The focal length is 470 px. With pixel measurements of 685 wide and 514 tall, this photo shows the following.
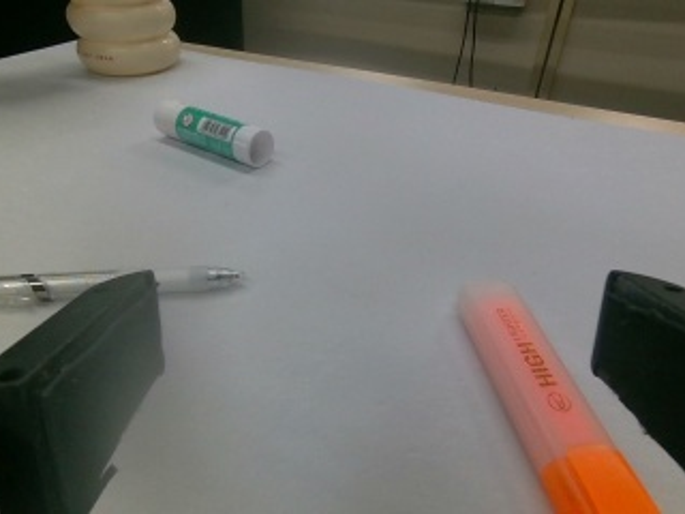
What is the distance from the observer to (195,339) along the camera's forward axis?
18.4cm

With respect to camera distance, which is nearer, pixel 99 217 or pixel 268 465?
pixel 268 465

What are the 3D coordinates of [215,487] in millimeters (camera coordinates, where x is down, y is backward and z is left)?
(69, -137, 38)

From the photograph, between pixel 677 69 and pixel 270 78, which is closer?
pixel 270 78

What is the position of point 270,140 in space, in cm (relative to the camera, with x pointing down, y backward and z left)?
(-7.7, -30.6, 4.7)

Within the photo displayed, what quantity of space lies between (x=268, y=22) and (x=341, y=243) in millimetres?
1638

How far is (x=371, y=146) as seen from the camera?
1.089ft

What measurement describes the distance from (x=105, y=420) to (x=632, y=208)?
28.8 centimetres

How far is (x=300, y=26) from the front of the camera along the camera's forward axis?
1.590m

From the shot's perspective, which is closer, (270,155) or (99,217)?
(99,217)

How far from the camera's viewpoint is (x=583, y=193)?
0.926 ft

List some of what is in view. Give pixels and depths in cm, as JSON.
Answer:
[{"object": "glue stick", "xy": [212, 131], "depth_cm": 30.4}, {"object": "highlighter", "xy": [536, 375], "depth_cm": 15.4}]

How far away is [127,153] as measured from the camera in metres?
0.323

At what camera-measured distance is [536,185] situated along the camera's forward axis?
290 millimetres

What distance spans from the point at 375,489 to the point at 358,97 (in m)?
0.349

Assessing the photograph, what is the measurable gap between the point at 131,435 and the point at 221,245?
0.353ft

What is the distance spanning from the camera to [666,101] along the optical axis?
129.4cm

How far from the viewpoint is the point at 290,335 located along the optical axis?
18.7 cm
